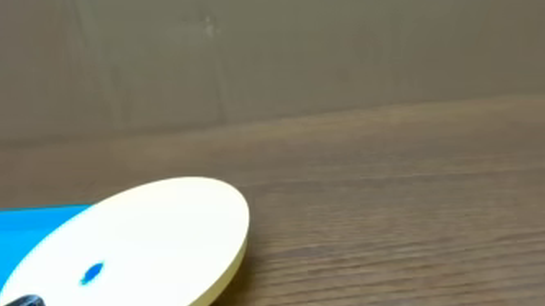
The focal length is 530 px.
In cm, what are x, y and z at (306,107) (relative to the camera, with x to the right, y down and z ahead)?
(4.2, -5.6, 64.2)

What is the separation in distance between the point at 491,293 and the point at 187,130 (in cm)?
42.9

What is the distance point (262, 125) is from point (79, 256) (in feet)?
0.909

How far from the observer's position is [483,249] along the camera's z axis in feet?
1.232

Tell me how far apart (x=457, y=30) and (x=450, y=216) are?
0.253 m

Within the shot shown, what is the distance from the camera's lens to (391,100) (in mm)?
623

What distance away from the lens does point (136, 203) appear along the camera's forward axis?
45.6 centimetres

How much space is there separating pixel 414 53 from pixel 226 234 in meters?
0.331

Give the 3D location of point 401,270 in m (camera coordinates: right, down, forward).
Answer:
(0.091, 0.083, 0.372)

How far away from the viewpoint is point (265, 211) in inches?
18.53

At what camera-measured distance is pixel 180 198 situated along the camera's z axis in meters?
0.444

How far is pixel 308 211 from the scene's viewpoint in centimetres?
45.9

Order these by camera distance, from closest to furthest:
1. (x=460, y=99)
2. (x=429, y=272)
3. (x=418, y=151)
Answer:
(x=429, y=272)
(x=418, y=151)
(x=460, y=99)

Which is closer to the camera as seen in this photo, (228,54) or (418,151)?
(418,151)

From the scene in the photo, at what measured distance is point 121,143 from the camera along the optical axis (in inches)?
26.19

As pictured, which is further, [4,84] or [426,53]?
[4,84]

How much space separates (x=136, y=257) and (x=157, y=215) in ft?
0.132

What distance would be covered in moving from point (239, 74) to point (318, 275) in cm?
31.9

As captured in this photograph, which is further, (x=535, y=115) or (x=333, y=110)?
(x=333, y=110)

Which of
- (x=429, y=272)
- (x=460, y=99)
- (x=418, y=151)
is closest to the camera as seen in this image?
(x=429, y=272)

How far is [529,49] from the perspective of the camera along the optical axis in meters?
0.572

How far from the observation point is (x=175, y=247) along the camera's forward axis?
419 millimetres

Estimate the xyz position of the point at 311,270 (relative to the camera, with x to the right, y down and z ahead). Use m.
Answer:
(0.029, 0.086, 0.390)
